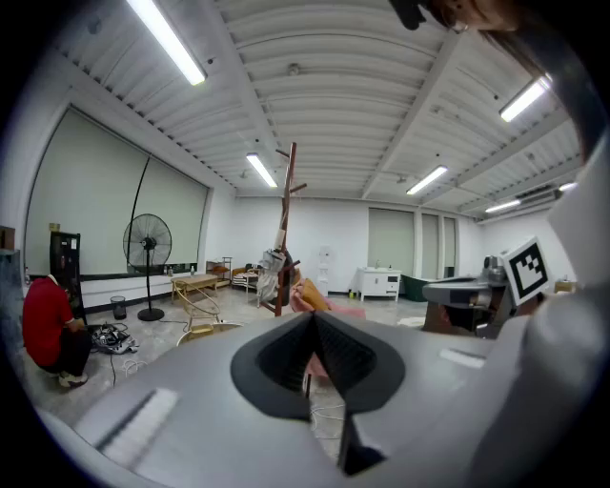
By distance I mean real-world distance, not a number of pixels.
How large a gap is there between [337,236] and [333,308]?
2616mm

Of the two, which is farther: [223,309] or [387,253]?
[387,253]

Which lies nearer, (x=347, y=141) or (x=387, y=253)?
(x=347, y=141)

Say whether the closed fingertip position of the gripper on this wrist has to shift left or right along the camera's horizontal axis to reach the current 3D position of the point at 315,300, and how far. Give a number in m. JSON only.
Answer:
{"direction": "right", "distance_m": 0.050}

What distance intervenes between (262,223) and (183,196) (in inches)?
81.42

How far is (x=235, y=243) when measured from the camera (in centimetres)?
390.5

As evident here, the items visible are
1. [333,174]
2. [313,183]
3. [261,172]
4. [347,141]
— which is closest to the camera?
[347,141]

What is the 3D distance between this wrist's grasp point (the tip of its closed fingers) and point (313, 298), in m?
0.802

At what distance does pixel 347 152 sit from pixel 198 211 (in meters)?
3.413

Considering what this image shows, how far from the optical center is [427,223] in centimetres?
345.4

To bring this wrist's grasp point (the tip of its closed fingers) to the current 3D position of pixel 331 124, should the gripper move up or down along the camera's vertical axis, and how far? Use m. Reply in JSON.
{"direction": "up", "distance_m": 1.658}

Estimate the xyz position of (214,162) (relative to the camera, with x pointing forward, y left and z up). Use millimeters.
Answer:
(2555, 1985, 1720)

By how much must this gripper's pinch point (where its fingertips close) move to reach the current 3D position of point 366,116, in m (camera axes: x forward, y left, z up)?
(1.283, -0.744, 1.641)

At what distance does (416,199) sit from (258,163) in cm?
404.0

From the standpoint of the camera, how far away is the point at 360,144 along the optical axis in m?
1.930

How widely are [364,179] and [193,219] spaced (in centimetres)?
400.7

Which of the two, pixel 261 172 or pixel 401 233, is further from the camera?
pixel 401 233

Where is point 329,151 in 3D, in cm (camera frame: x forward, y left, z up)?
(219.2, -38.1, 155.2)

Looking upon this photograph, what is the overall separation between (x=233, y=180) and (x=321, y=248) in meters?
2.953

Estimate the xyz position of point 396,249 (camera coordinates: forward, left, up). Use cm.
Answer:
(351.2, -243.5, -19.7)

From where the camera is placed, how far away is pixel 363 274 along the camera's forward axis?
3.192 metres

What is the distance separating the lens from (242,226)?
3937 millimetres

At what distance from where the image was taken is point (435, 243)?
3.365 meters

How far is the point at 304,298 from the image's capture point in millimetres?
821

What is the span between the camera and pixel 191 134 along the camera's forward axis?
1653 mm

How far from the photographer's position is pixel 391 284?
310.3 centimetres

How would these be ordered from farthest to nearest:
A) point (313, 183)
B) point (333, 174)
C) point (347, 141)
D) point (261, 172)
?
point (313, 183) > point (333, 174) > point (261, 172) > point (347, 141)
